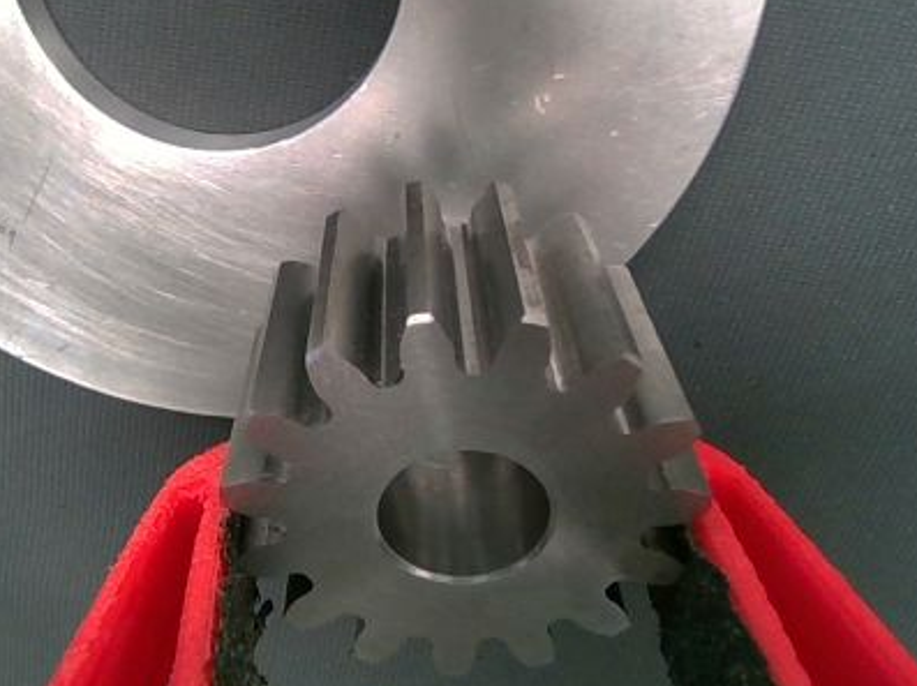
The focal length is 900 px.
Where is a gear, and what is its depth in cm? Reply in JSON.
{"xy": [465, 433], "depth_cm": 7.4}
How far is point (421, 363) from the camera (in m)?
0.07
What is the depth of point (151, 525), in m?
0.08
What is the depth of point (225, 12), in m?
0.12
